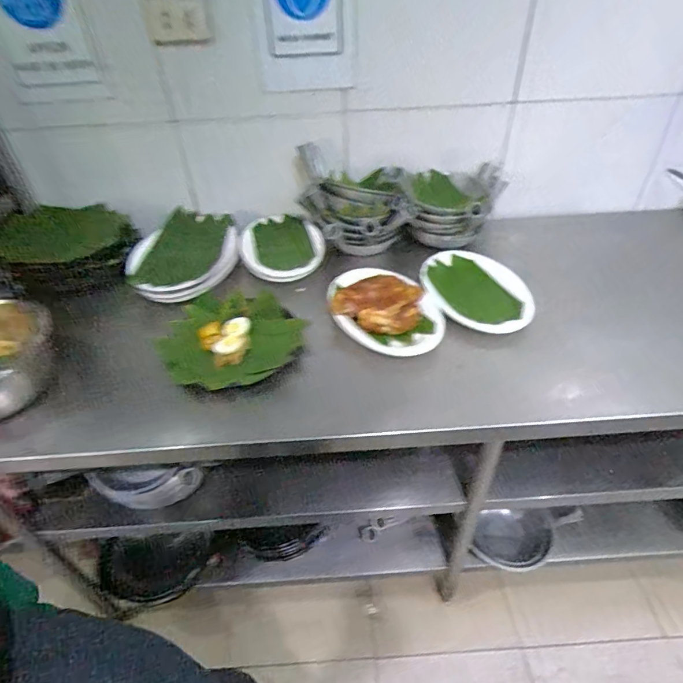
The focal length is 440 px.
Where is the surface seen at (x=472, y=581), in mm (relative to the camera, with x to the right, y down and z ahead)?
(407, 745, 1367)

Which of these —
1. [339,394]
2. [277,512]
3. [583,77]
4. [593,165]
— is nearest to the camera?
[339,394]

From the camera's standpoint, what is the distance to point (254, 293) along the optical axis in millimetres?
1000

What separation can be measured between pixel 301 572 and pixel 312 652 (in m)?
0.26

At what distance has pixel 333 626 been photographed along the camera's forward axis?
1301 millimetres

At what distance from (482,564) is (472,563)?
2.7 cm

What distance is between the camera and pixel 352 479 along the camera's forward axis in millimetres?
984

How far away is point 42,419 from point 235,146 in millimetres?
847

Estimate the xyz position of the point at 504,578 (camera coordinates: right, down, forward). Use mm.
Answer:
(508, 740, 1373)

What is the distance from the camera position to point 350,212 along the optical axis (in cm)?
106.7

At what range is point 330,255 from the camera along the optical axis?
3.596 feet

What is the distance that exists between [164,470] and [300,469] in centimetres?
28.2

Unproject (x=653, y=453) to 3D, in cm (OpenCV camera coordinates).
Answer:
(71.4, 25.7, 100.6)

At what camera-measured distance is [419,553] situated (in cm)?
121.8

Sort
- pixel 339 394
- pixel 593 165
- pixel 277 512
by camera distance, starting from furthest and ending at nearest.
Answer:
1. pixel 593 165
2. pixel 277 512
3. pixel 339 394

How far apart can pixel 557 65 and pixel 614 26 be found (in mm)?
143

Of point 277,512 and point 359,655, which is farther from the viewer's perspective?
point 359,655

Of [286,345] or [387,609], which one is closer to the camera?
[286,345]

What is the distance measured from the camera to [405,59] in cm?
103.3

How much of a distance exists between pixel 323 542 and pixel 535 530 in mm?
593

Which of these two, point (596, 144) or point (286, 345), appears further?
point (596, 144)

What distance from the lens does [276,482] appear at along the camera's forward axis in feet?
3.21

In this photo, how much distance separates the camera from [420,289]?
90.6 cm
